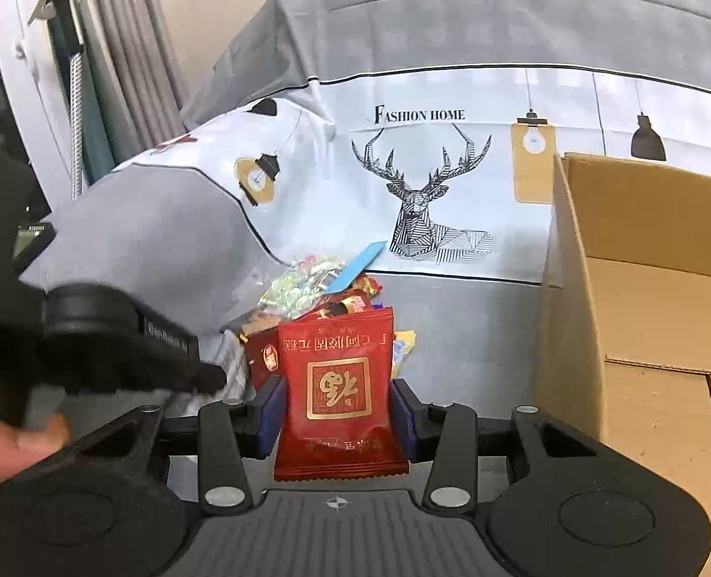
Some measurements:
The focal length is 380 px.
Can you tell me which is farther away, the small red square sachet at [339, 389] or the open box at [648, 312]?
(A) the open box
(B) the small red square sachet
A

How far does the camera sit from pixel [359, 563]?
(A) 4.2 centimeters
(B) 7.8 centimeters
A

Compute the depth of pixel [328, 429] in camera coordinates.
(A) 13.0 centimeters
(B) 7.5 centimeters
A

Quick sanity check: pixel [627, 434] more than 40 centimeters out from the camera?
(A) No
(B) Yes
A

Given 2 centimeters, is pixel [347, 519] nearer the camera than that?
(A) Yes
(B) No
B

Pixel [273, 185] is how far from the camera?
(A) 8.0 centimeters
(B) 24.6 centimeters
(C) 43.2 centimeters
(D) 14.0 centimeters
C

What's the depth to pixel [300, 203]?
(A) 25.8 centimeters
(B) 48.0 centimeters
B

